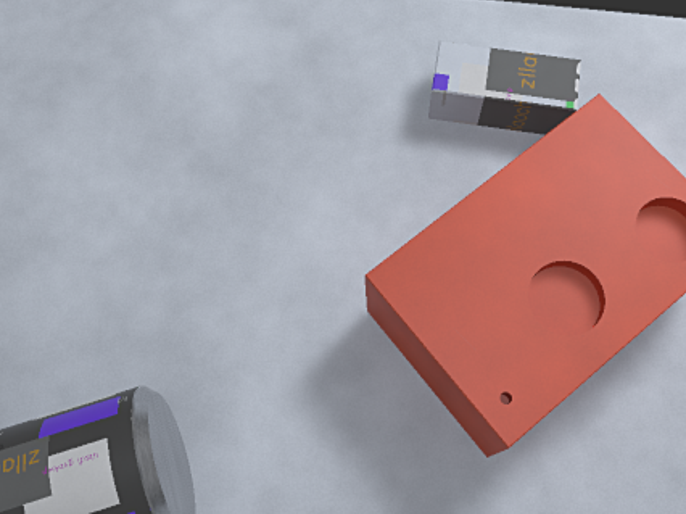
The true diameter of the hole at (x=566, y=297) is 31 mm.
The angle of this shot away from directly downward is 17°.
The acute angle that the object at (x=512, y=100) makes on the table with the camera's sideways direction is 10°.
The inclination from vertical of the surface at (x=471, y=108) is 0°.
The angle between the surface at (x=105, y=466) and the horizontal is 3°.
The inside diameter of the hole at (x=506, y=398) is 5 mm.
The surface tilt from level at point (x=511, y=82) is 0°.
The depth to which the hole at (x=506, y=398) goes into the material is 9 mm.
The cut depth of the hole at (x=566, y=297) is 8 mm.
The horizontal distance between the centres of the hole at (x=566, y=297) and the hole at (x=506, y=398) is 47 mm.
